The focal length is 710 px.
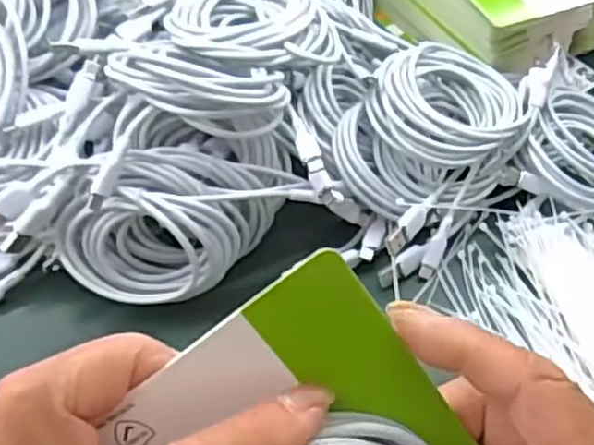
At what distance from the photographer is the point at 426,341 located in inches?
8.05

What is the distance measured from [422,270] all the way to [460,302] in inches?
1.19

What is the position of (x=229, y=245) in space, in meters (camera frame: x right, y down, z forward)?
(-0.035, 0.012, 0.398)

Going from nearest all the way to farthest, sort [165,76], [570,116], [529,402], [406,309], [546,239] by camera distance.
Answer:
[529,402] < [406,309] < [165,76] < [546,239] < [570,116]

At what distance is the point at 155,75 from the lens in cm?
36.9

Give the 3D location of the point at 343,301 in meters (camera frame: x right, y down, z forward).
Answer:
(0.014, 0.023, 0.209)

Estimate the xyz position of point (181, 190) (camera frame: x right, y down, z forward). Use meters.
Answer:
(-0.060, -0.017, 0.390)

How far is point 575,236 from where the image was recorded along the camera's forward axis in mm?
419

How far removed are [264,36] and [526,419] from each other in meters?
0.281

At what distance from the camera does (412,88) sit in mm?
423

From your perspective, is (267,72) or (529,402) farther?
(267,72)

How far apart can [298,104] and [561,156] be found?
170mm

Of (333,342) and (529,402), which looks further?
(333,342)

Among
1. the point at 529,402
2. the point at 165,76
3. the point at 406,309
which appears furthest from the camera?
the point at 165,76

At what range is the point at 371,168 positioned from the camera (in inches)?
16.92

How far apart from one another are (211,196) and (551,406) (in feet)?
0.802

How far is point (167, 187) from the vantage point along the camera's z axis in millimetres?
388

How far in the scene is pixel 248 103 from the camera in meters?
0.374

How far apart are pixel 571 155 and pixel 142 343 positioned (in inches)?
12.92

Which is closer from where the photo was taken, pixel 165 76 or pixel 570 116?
pixel 165 76

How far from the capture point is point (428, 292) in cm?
41.9

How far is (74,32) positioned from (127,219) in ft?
0.386

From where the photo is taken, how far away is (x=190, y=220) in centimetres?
38.0
